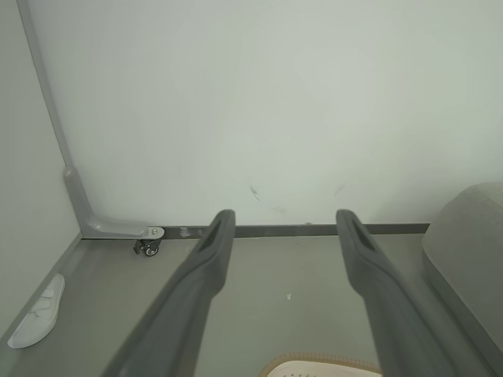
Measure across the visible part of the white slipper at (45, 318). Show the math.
Physical span: about 5.6 cm
Edge pixels: (32, 308), (54, 325)
Apparent span = sqrt((54 - 32)^2 + (325 - 308)^2) = 28 px
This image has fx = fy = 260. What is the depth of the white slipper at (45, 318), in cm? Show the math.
Depth = focal length * physical span / apparent span = 260 * 5.6 / 28 = 52.0 cm
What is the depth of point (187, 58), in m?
0.552
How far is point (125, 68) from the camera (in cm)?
54.1
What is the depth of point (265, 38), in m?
0.554
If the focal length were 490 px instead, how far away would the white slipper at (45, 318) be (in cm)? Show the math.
Depth = focal length * physical span / apparent span = 490 * 5.6 / 28 = 98.0 cm
